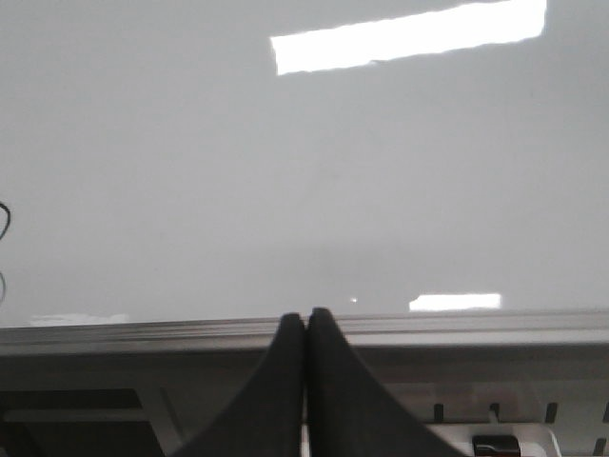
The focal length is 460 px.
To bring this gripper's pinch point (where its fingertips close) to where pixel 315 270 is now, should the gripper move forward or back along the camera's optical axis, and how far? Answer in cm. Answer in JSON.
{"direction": "forward", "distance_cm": 16.2}

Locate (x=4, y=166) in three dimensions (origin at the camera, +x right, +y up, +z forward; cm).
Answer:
(-20.7, 3.6, 31.9)

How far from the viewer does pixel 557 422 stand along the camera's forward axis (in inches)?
13.57

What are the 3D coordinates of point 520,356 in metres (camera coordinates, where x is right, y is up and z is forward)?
(0.119, -0.077, 0.262)

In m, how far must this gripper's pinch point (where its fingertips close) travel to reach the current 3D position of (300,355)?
0.027

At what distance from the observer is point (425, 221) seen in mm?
272

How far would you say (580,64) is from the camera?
268mm

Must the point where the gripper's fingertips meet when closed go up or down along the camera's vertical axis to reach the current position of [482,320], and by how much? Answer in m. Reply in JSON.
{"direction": "down", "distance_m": 0.025}

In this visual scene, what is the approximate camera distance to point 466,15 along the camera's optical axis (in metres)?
0.279

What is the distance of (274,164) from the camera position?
28.9 cm

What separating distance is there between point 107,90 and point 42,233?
4.06 inches

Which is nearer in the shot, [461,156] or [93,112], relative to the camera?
[461,156]

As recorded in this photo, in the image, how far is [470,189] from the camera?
0.887ft

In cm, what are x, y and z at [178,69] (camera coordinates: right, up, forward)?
(-8.4, 9.7, 30.2)

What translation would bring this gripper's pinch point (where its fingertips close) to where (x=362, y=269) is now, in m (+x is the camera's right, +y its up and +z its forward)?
(0.031, 0.002, 0.158)

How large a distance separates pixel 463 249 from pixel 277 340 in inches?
7.71

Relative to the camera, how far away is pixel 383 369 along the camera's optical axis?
0.284m

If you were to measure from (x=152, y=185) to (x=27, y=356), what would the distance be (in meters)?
0.135

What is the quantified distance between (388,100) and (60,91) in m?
0.217

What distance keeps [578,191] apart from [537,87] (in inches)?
2.52

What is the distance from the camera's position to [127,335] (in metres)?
0.291

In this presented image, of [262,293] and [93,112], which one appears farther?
[93,112]

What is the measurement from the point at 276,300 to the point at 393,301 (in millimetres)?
69

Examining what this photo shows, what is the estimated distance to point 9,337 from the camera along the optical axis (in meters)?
0.305
